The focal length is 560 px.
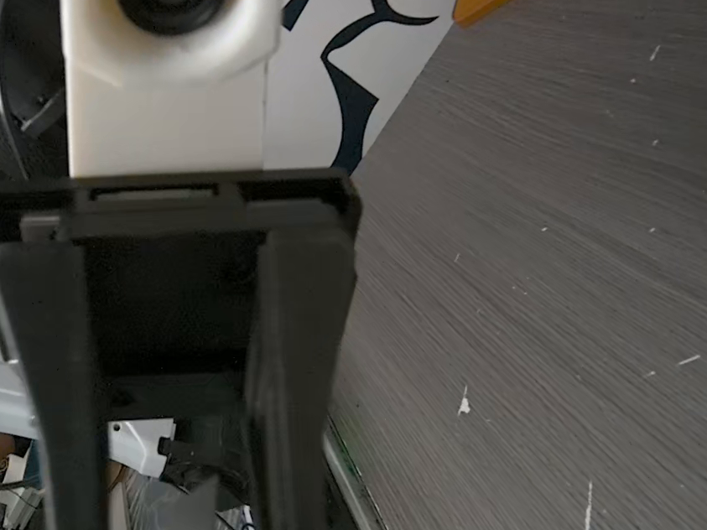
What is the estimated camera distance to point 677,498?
0.324 meters

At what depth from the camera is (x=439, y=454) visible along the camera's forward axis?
0.429 meters

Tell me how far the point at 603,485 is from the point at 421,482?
119 mm

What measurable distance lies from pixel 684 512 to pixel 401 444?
0.597ft

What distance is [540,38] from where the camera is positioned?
546 mm

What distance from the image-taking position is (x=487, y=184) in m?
0.514

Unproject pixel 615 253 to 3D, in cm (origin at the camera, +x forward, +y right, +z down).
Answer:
(40.9, 14.8, -0.3)

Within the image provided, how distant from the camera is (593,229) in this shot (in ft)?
1.403

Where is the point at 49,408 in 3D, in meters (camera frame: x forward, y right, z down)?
(0.098, -0.059, 0.026)

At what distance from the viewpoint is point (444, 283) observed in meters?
0.499

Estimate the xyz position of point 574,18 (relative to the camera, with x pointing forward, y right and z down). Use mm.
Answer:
(528, 155, -172)

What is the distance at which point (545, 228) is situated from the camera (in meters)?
0.454

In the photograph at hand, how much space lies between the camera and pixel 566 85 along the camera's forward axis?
501mm

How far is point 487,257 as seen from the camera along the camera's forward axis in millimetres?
480
